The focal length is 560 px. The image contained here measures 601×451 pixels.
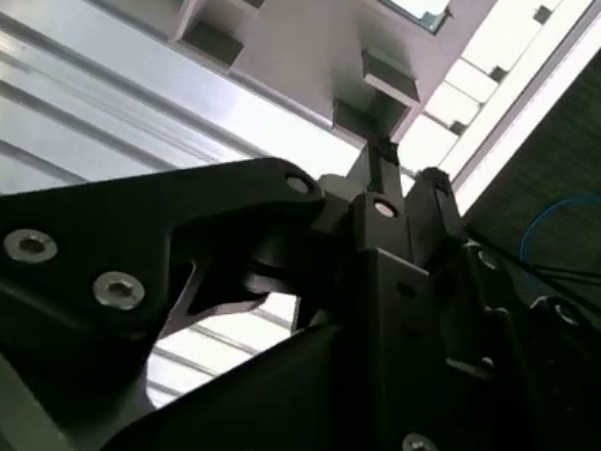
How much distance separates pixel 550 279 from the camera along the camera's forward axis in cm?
134.7

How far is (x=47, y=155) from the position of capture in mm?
373

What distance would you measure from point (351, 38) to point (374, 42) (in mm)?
13

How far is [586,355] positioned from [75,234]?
0.301 feet

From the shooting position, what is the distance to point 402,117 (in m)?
0.29

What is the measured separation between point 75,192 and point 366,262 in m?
0.05

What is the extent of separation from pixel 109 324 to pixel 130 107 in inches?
11.91

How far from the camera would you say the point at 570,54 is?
30.5 centimetres

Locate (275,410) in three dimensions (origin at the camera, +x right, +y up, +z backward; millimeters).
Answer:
(-3, -23, -71)

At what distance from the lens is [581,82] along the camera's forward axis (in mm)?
1089

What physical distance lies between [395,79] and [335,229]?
0.20 m

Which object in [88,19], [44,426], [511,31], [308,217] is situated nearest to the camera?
[44,426]

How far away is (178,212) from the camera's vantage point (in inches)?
3.69

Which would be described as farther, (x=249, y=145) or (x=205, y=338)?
(x=205, y=338)

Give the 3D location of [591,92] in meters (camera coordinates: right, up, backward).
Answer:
(0.602, 0.276, -1.097)

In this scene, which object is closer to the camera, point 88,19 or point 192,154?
point 88,19

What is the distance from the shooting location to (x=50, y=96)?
351 millimetres

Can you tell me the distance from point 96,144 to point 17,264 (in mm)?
312

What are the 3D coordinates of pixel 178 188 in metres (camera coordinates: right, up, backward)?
(-0.021, 0.006, -0.099)

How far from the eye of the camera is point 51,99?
0.35 m

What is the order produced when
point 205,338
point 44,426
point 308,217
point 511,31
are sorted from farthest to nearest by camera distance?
point 205,338
point 511,31
point 308,217
point 44,426

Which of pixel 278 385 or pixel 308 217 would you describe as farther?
pixel 308 217

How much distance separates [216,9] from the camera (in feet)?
1.00
